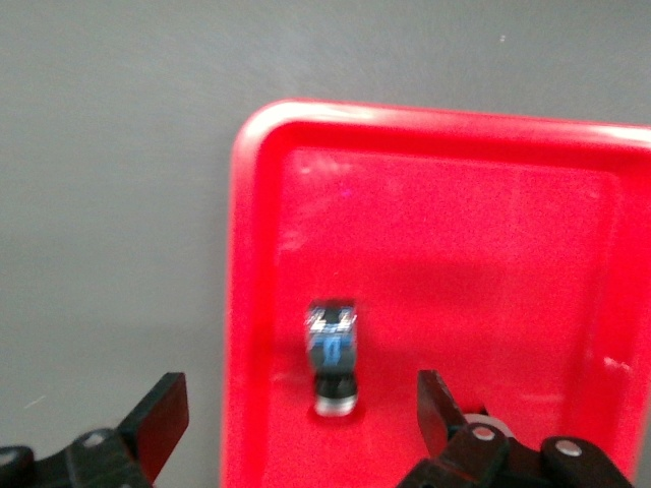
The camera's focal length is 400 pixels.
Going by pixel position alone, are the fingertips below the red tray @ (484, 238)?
yes
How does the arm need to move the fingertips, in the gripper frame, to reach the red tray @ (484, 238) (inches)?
right 4.4 inches, up 2.4 inches, forward 3.7 inches
